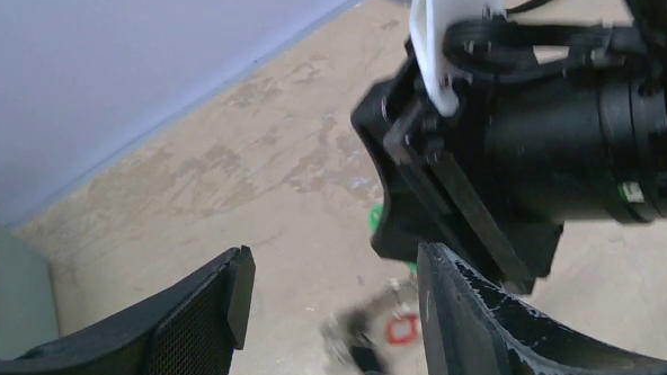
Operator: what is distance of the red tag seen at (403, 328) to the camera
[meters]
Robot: 0.420
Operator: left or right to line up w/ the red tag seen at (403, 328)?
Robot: right
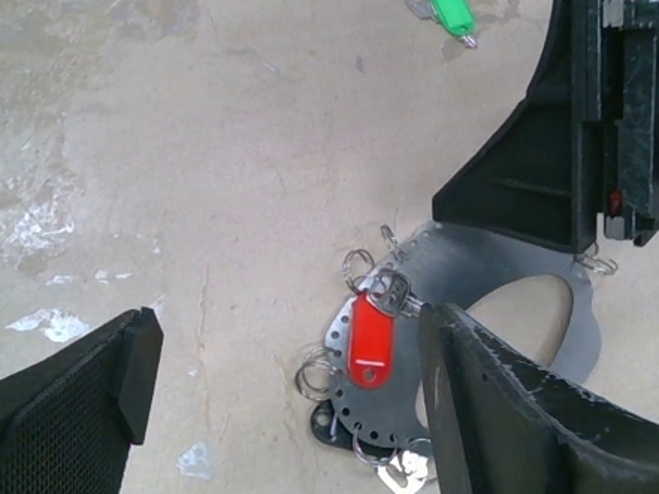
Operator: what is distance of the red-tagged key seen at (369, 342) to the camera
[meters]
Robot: 0.325
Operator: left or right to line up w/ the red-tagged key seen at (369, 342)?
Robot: right
